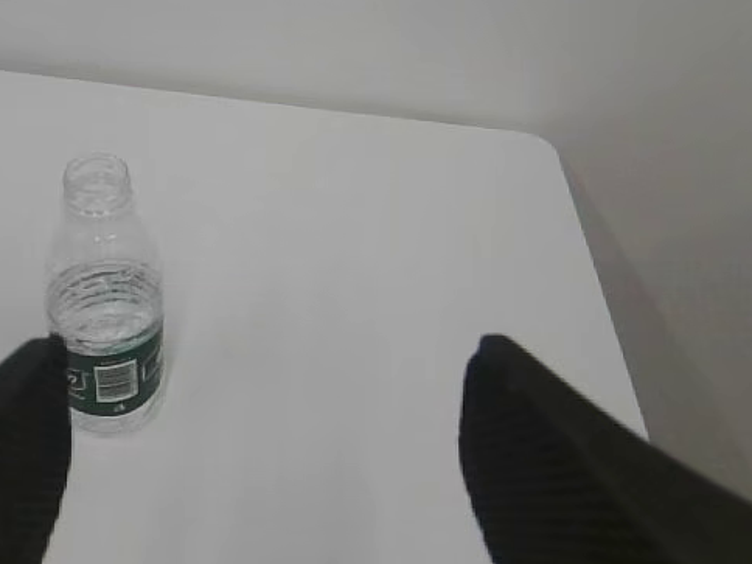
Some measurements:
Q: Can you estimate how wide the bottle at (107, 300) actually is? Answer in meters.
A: About 0.058 m, judging by the image.
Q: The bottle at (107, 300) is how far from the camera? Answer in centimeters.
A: Close to 36.9 cm.
